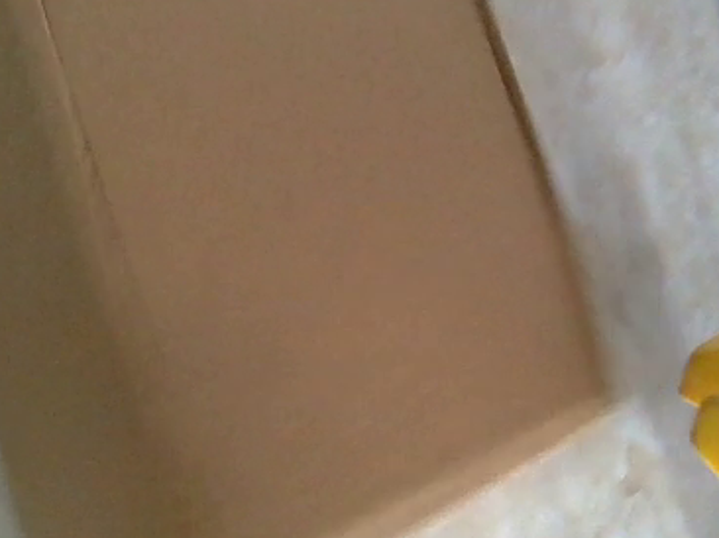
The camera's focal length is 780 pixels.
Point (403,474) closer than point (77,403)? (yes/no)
no
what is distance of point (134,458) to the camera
0.114 m
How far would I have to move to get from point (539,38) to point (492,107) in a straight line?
0.193 m
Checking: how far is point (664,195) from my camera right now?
0.471 m
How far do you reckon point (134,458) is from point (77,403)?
0.015 m
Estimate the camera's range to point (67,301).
0.118 m
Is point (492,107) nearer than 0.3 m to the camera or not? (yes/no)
yes
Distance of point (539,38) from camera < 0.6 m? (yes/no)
yes
